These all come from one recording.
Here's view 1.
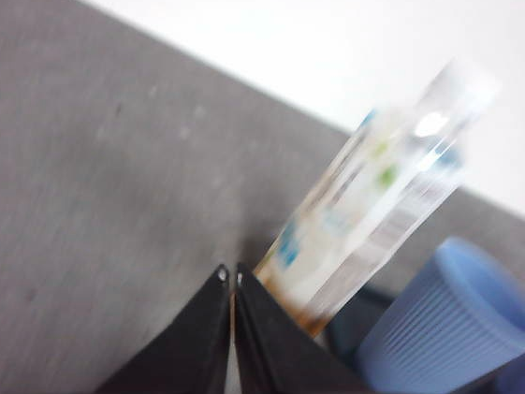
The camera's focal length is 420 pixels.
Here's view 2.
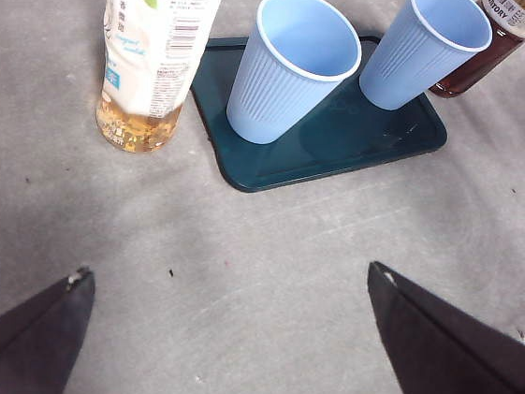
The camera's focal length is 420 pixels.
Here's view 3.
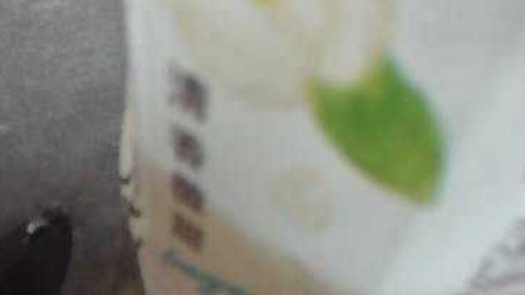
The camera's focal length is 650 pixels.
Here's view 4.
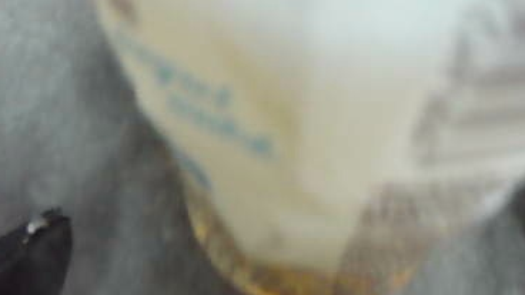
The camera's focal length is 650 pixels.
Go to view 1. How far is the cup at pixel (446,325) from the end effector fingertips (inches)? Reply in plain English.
Straight-line range from the fingertips to the cup at pixel (446,325): 8.8 inches.
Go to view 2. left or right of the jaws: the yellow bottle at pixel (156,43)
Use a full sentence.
To grasp the yellow bottle at pixel (156,43), the jaws have to slide left.
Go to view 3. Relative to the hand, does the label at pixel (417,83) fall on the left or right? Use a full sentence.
Relative to my fingers, the label at pixel (417,83) is on my right.
